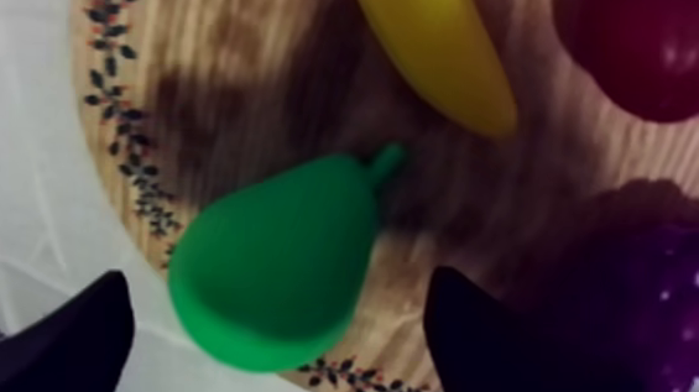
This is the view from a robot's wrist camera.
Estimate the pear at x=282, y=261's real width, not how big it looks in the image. approx. 0.059 m
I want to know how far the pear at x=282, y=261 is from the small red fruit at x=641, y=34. approx. 0.116 m
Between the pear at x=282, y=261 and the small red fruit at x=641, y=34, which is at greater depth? the pear
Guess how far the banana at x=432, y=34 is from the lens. approx. 0.115 m
